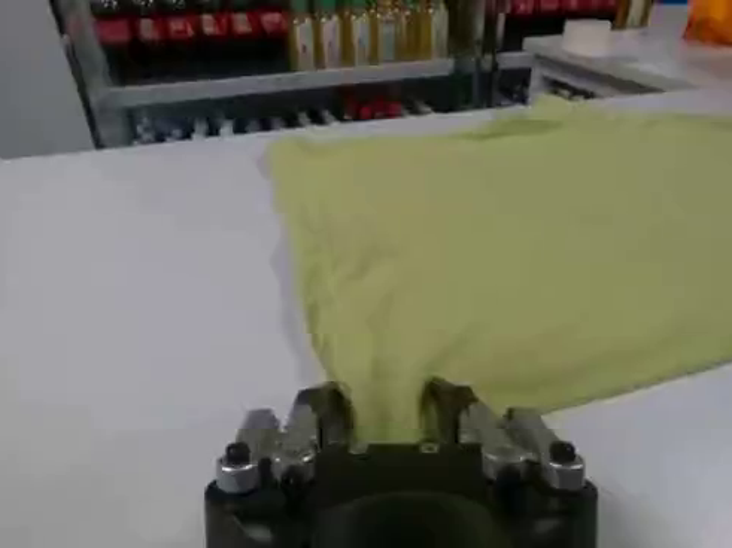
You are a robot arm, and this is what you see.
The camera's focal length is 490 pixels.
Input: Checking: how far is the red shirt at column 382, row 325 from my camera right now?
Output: Can't see any red shirt.
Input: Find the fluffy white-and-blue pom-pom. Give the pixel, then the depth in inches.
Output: Not visible.
